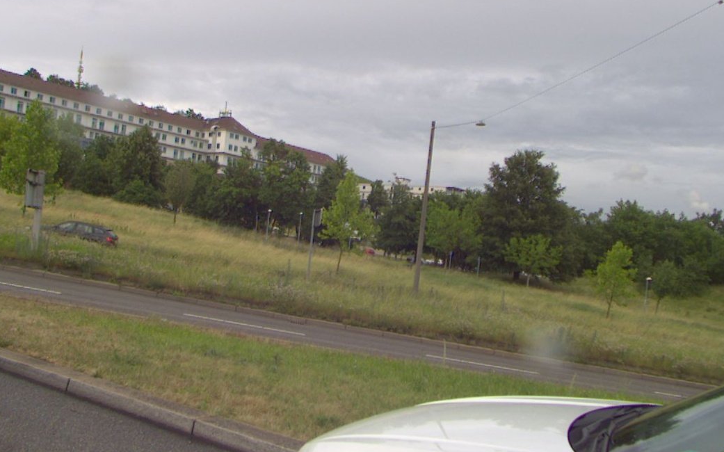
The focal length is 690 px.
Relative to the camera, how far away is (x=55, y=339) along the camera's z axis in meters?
8.20

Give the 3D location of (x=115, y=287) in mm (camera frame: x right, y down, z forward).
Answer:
(-7205, 1729, 19675)

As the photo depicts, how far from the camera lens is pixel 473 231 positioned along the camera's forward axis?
7033 cm

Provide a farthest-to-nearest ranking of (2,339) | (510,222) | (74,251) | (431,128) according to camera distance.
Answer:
1. (510,222)
2. (431,128)
3. (74,251)
4. (2,339)

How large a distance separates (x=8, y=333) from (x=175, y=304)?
34.8 feet

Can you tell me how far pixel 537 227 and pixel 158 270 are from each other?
60.3 metres

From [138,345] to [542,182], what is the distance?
72410mm

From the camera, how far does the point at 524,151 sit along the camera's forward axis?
79800mm

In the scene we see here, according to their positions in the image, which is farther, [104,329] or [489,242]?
[489,242]

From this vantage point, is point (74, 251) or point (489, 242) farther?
point (489, 242)

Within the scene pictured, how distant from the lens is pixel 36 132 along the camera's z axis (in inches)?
1697

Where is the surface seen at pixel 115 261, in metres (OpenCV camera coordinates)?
(-7.81, 1.06, 21.31)

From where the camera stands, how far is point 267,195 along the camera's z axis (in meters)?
78.7

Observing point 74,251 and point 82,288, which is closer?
point 82,288

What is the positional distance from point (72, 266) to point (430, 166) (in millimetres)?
26953

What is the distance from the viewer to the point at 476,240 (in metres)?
68.0

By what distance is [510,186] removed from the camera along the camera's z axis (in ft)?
253

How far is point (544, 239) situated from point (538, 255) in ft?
19.5

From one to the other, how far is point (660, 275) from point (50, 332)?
72.0 metres

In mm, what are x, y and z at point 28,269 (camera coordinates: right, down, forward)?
(-9874, 1235, 19764)

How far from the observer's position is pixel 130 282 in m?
20.2

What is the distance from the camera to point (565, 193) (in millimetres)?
78502

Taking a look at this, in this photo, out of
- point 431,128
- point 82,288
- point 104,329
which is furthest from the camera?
point 431,128
